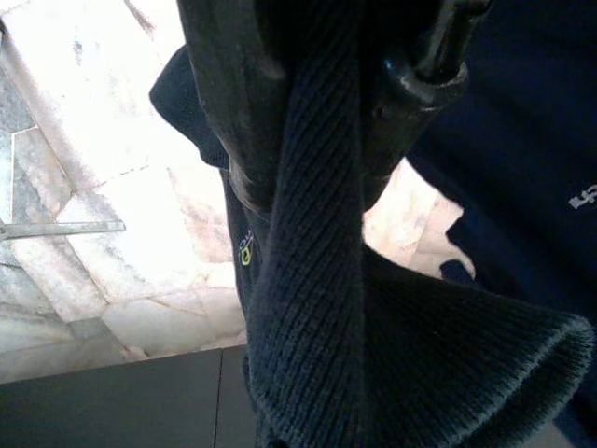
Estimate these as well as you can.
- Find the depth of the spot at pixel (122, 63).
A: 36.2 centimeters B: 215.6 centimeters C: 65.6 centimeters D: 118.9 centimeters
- C: 65.6 centimeters
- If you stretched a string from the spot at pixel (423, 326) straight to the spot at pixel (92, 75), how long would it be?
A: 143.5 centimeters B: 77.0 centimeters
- B: 77.0 centimeters
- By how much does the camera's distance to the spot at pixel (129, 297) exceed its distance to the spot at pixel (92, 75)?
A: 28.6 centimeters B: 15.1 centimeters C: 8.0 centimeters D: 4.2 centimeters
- A: 28.6 centimeters
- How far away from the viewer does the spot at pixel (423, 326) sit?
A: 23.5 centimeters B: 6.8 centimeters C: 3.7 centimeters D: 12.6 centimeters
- B: 6.8 centimeters
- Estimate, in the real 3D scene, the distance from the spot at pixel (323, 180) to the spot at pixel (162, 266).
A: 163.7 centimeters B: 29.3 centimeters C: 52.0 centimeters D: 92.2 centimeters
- D: 92.2 centimeters
